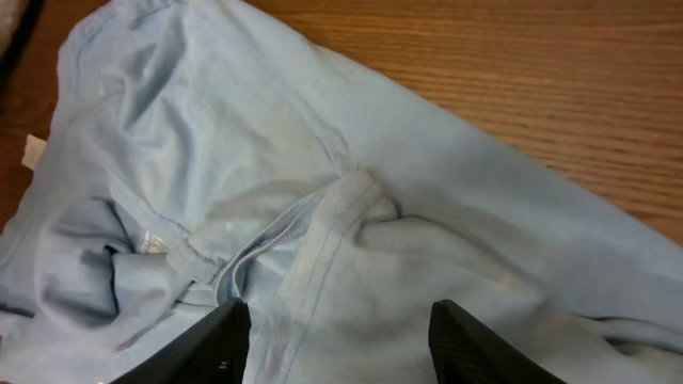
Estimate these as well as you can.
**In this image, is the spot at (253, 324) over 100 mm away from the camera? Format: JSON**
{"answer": true}

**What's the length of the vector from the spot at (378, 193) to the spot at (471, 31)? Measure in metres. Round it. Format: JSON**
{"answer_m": 0.10}

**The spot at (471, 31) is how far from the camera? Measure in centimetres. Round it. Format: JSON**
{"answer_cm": 18}

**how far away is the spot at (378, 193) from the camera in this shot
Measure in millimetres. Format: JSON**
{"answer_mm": 189}

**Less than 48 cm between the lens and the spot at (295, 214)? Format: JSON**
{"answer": true}

